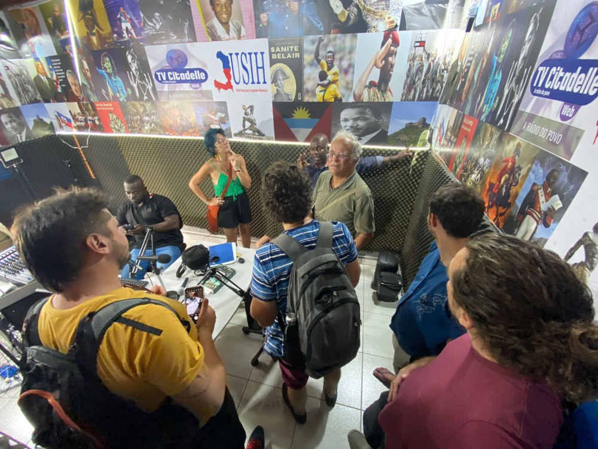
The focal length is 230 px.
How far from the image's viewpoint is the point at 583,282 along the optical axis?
636 millimetres

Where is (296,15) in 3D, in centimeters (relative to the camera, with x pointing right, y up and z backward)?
(-3, 223, -247)

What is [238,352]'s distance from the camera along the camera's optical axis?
7.87 feet

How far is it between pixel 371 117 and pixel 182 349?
116 inches

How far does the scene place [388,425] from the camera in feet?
3.60

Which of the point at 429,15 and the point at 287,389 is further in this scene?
the point at 429,15

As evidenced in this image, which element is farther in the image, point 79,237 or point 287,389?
point 287,389

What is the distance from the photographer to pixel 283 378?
5.61 feet

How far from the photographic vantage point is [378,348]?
243 centimetres

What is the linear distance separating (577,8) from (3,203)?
6533 millimetres

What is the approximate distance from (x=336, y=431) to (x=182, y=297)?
1637 millimetres

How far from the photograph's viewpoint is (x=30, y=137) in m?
4.29

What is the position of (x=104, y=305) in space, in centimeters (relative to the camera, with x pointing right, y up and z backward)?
(-72, -30, -85)

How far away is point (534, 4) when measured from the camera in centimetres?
124

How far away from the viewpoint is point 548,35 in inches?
44.5

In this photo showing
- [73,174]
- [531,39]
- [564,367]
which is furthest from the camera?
[73,174]

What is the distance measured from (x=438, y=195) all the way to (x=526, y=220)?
0.43 meters

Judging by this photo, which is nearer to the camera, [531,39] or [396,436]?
[396,436]

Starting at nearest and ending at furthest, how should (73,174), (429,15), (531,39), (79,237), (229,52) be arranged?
(79,237) < (531,39) < (429,15) < (229,52) < (73,174)

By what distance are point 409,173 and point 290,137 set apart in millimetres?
1650

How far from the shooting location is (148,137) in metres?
3.73

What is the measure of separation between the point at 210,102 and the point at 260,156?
0.98m

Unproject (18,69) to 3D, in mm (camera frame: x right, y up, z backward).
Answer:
(-4497, 2485, -3717)
